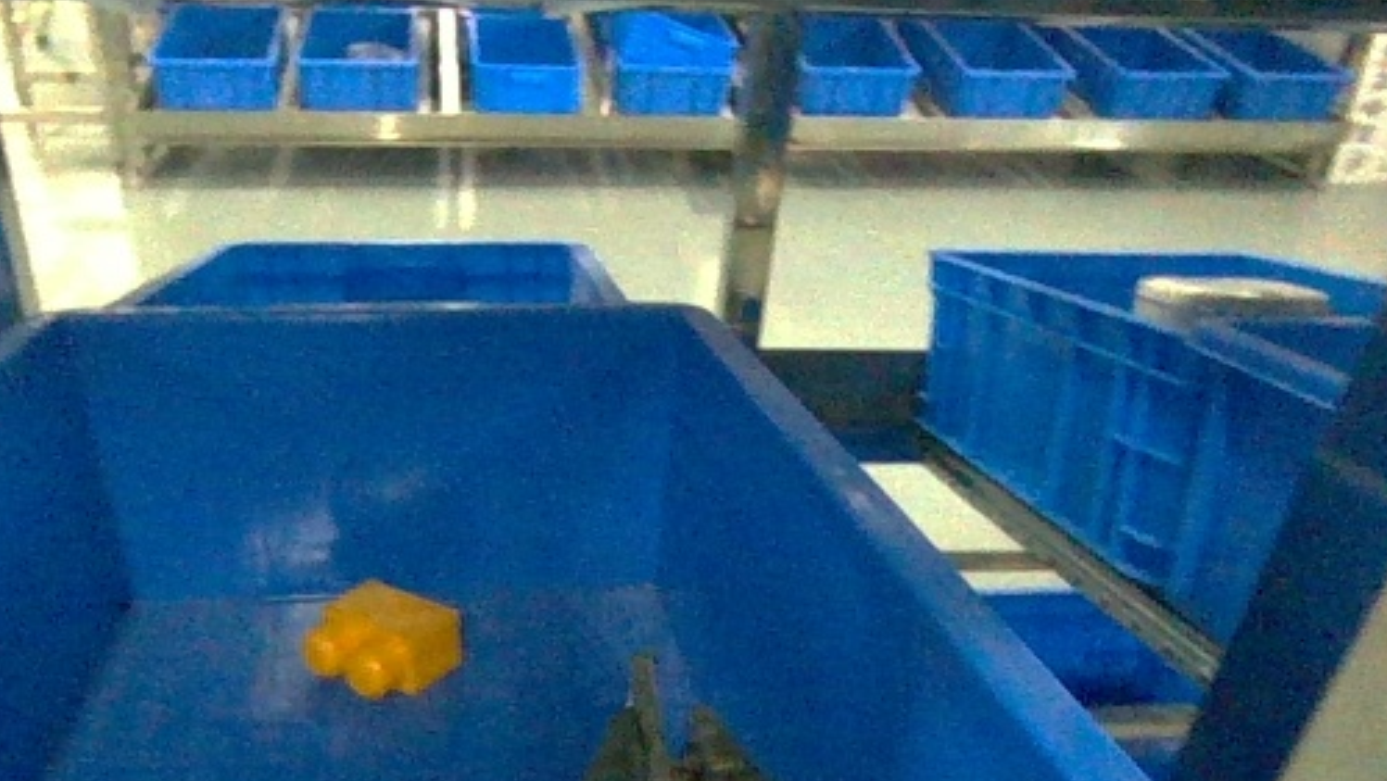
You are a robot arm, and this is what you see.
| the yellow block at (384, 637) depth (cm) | 56 |
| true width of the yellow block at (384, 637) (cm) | 7 |
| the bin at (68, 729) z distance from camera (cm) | 53 |
